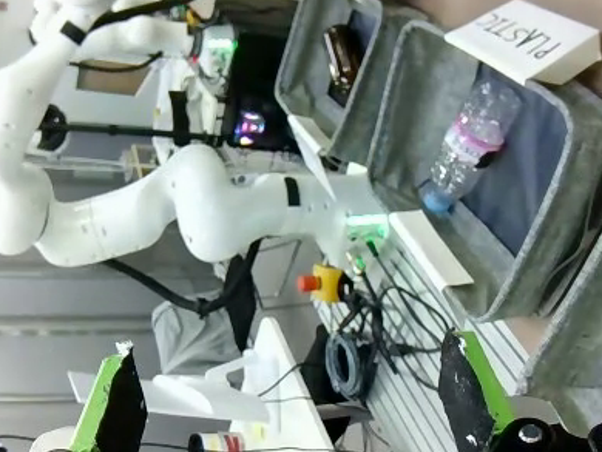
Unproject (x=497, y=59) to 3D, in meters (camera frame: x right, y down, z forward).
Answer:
(0.177, -0.148, 0.471)

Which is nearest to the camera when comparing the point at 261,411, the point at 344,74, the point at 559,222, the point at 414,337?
the point at 559,222

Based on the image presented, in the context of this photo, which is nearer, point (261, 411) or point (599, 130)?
point (599, 130)

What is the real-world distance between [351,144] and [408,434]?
1.832ft

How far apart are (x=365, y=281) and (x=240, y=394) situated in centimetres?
34.4

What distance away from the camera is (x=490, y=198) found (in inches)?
24.19

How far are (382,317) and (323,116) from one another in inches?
15.52

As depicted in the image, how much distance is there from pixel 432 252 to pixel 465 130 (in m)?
0.147

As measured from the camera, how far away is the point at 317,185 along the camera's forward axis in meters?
1.067

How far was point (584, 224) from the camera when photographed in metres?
0.458

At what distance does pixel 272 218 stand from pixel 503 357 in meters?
0.461

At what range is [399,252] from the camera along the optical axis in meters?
1.002

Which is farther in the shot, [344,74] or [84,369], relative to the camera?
[84,369]

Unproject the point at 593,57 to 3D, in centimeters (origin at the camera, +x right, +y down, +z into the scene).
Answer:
(26.7, -15.1, 45.1)

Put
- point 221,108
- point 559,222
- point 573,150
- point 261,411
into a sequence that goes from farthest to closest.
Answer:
point 221,108 > point 261,411 > point 559,222 > point 573,150

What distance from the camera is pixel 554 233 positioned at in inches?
17.64

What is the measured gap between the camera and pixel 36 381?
10.041 ft

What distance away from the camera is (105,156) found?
530.3 centimetres

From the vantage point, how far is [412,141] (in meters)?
0.696

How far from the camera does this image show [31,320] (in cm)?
338.9

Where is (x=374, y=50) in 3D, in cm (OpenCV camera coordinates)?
(9.2, -21.7, 67.3)

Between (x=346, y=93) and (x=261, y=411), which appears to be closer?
(x=346, y=93)

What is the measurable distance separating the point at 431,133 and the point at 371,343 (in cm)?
52.5
